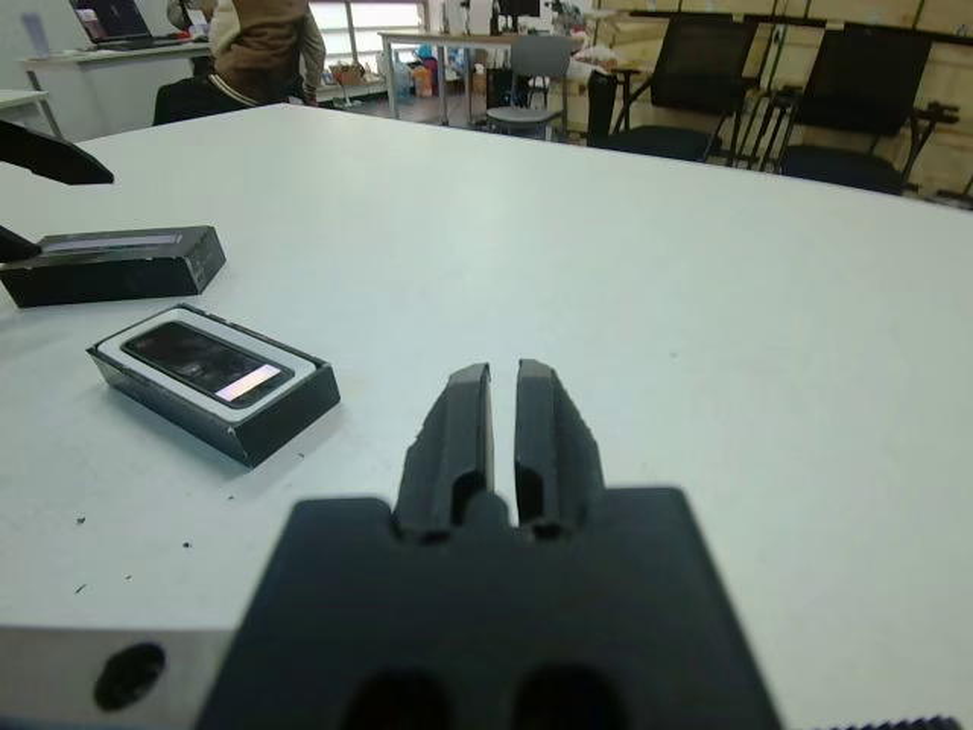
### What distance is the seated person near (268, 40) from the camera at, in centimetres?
It's 185.0 centimetres away.

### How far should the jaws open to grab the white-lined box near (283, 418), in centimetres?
Looks like 5.6 centimetres.

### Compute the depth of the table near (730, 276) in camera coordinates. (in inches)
13.9 inches.

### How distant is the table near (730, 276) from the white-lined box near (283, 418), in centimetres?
It comes to 33.2 centimetres.

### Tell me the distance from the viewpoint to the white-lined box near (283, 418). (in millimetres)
Close to 188 millimetres.

